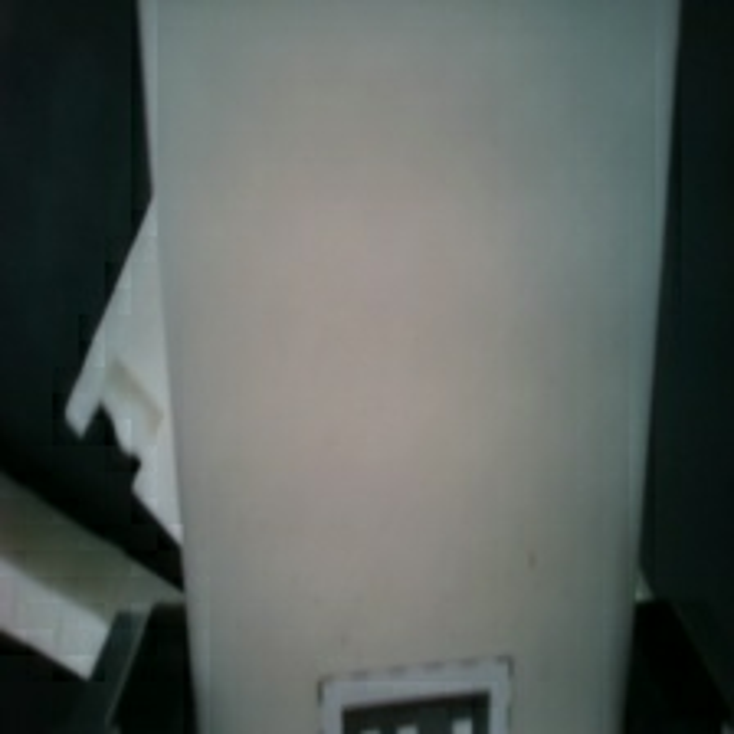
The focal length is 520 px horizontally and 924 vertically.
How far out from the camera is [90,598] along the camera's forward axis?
243mm

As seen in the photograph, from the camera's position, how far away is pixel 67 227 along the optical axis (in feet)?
0.76

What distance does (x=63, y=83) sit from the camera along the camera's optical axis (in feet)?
0.71

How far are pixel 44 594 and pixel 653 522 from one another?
0.981 feet

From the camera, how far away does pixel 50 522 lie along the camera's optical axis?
0.25m

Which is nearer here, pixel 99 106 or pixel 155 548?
pixel 99 106

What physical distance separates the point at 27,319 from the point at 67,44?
0.07 meters

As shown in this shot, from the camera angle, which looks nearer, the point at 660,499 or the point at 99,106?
the point at 99,106

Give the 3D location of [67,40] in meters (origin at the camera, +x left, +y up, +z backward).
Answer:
(0.126, 0.074, -0.214)

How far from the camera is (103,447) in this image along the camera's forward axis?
0.831 ft

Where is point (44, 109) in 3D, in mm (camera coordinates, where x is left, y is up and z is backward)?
(139, 60, -219)

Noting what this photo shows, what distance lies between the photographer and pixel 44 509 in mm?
256

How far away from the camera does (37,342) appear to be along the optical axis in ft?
0.79

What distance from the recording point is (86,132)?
22.2cm

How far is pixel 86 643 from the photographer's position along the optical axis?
24.1 cm

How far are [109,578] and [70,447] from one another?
1.60 inches

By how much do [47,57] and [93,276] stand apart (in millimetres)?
54

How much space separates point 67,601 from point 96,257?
0.09m

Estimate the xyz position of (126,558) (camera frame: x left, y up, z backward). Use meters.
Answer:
(0.125, -0.057, -0.264)

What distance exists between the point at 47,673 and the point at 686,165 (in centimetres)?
34.9
